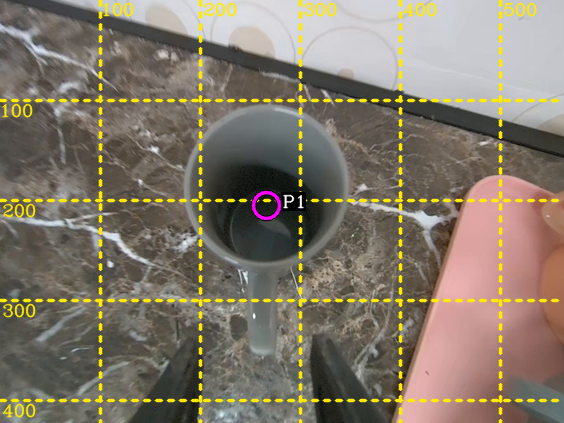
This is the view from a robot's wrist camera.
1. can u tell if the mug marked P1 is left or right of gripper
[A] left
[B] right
[B] right
